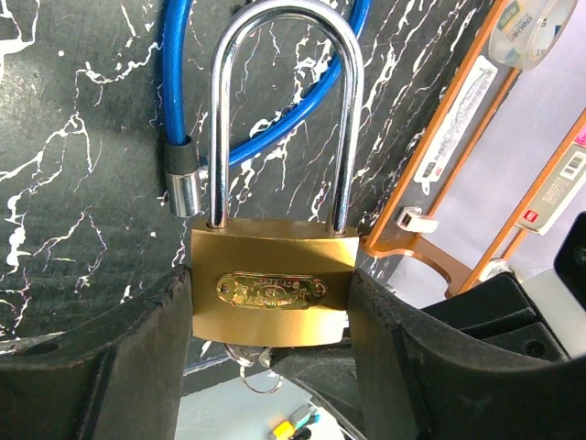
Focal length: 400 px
(1) depth of the long silver steel shackle at (285,101)
Solution: About 13.4 inches from the camera.
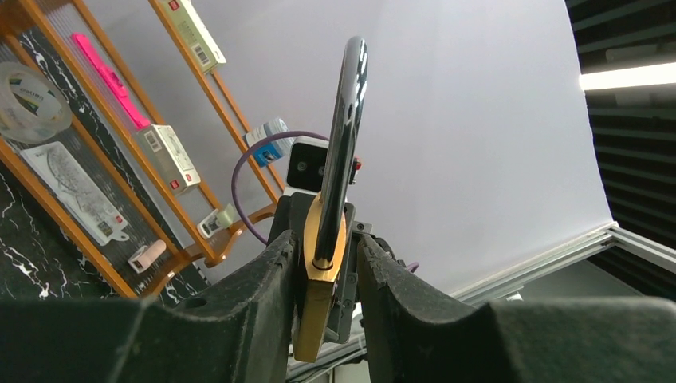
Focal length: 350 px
(2) depth of the steel shackle at (344,136)
Solution: About 3.8 inches from the camera.
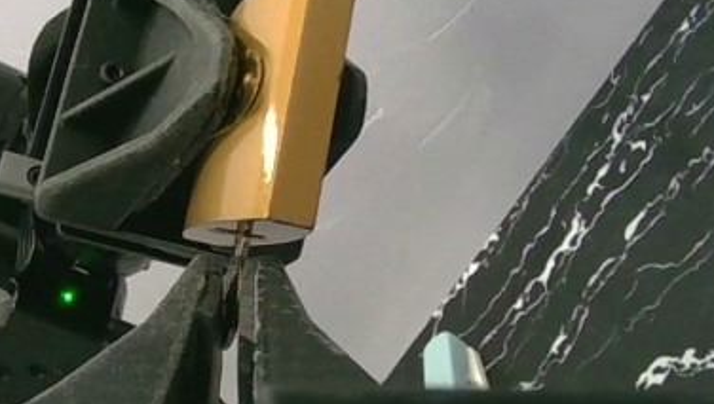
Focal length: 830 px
(3) depth of the padlock at (276,101)
Solution: About 5.2 inches from the camera.
